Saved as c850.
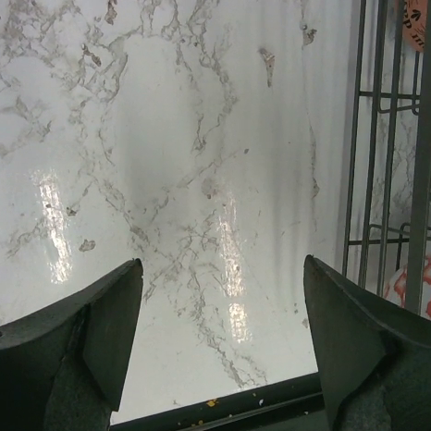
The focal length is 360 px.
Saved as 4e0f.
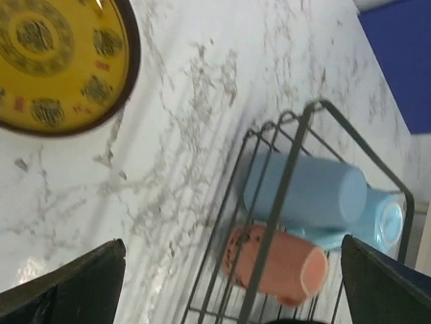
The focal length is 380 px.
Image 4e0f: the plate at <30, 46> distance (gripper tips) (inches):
8.8
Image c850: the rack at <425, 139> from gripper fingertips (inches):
4.7
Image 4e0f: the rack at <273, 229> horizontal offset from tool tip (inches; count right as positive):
+1.2
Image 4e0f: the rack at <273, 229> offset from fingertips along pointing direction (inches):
3.5
